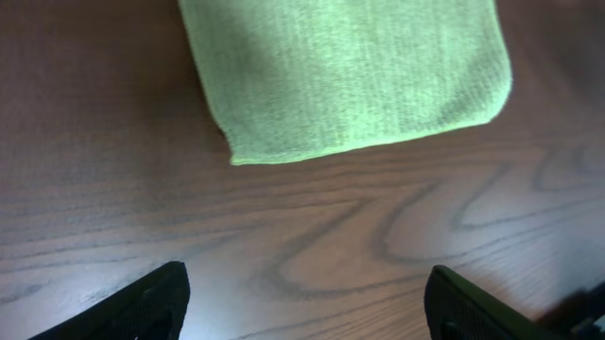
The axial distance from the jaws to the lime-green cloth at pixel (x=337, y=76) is 17cm.
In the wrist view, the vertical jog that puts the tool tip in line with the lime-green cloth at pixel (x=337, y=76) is 3cm up.
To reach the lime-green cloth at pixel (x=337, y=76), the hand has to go right.
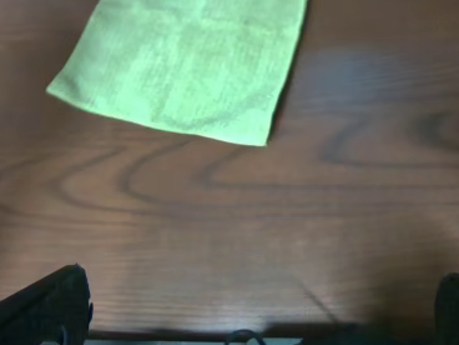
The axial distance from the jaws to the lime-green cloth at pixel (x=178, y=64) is 42cm.
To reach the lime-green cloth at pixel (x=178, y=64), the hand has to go left.
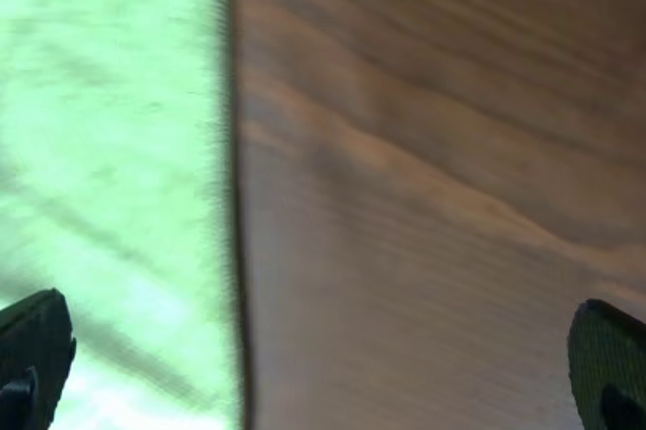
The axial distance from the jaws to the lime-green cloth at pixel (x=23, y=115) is 12cm.
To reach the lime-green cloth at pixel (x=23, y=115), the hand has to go left.
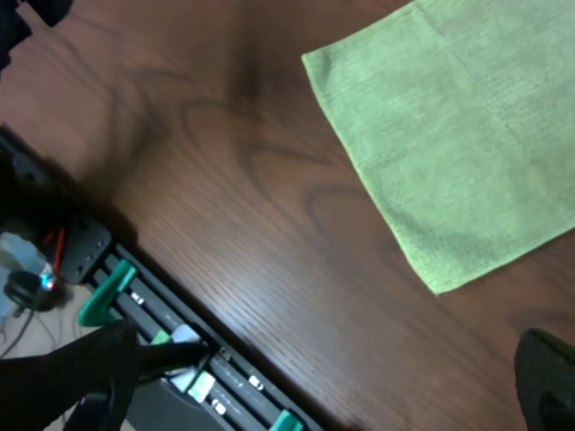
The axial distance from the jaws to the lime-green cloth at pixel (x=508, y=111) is 32cm.
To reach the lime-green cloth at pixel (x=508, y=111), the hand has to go right.
